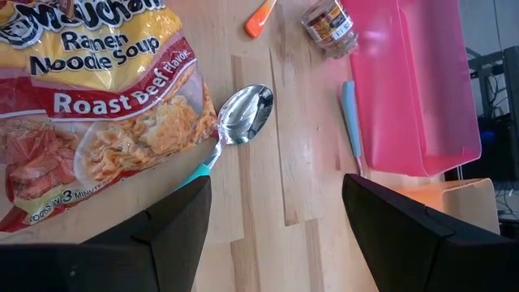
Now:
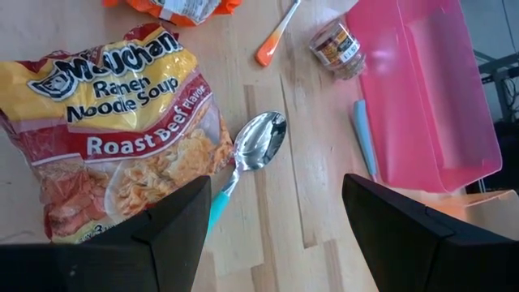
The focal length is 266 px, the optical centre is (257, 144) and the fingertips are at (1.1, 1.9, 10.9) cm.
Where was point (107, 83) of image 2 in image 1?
[78, 35]
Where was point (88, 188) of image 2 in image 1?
[55, 149]
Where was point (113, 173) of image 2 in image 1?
[84, 134]
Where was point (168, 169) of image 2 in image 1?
[145, 135]
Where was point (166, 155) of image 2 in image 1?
[144, 119]
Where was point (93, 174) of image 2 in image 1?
[61, 134]
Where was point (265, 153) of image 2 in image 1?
[250, 127]
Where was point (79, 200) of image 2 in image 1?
[45, 162]
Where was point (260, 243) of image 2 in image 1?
[241, 218]
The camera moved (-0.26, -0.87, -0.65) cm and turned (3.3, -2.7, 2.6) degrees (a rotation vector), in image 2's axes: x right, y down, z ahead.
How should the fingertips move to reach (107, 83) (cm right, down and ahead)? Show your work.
Match in image 1: (78, 35)
Lens distortion: small
Corrected for the turn = (78, 35) rotated by (-3.3, 2.7, -2.6) degrees = (95, 63)
Parallax in y = 63 - 83 = -20 px
Pixels from centre = 63 - 144 = -81 px
Depth = (focal length × move down - pixels from centre × move ahead) / parallax = (266 × (-0.87) - (-81) × (-0.65)) / (-20) = (-231.42 - 52.65) / (-20) = -284.07 / (-20) = 14.2 cm
Right of the camera = (x - centre x) × depth / focal length = (107 - 257) × 14.2 / 266 = -8.0 cm
Down from the camera = (y - centre y) × depth / focal length = (83 - 144) × 14.2 / 266 = -3.3 cm
Offset = (right, down, depth) - fingertips = (-8.0, -3.3, 14.2) - (1.1, 1.9, 10.9) = (-9.1, -5.2, 3.3) cm
Between the fingers? no
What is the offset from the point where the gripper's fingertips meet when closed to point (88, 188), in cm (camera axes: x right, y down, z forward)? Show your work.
Match in image 1: (55, 149)
Lens distortion: small
Corrected for the turn = (55, 149) rotated by (-3.3, 2.7, -2.6) degrees = (74, 173)
Parallax in y = 173 - 188 = -15 px
Pixels from centre = 173 - 144 = 29 px
Depth = (focal length × move down - pixels from centre × move ahead) / parallax = (266 × (-0.87) - 29 × (-0.65)) / (-15) = (-231.42 - (-18.85)) / (-15) = -212.57 / (-15) = 14.2 cm
Right of the camera ≈ -9.2 cm
Down from the camera ≈ 2.4 cm
Offset = (right, down, depth) - fingertips = (-9.2, 2.4, 14.2) - (1.1, 1.9, 10.9) = (-10.3, 0.5, 3.3) cm
Between the fingers? no
